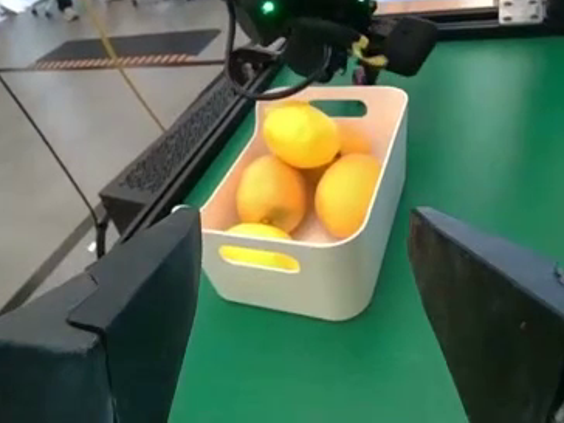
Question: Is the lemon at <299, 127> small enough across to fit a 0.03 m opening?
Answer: No.

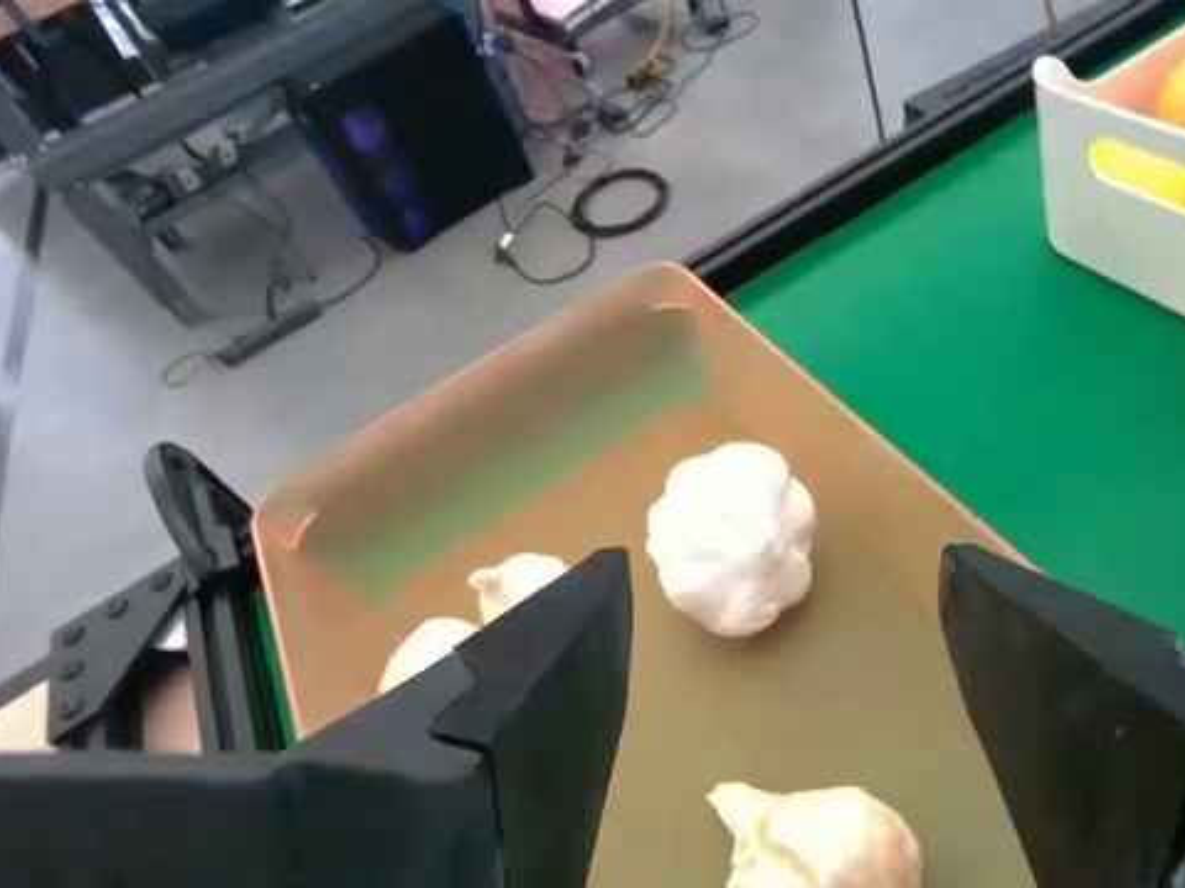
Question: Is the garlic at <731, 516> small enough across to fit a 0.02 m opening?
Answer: No.

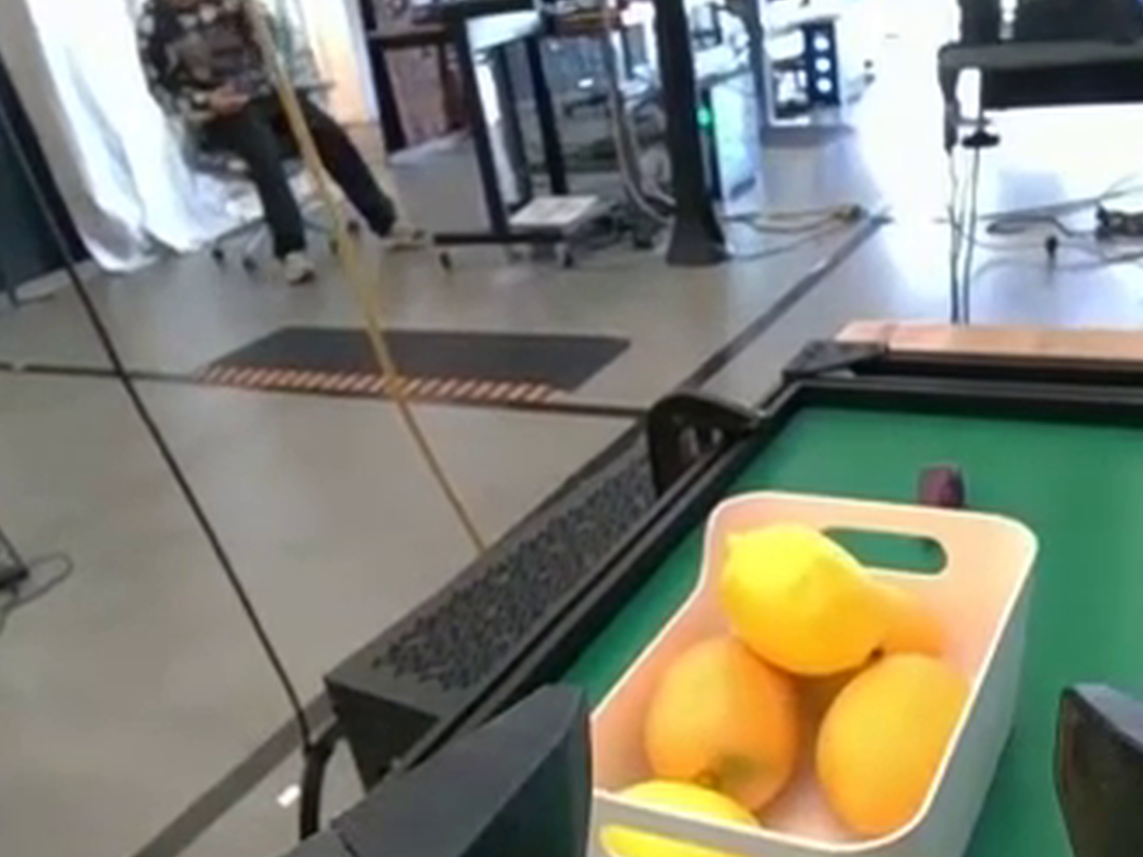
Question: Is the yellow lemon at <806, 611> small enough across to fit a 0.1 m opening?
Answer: Yes.

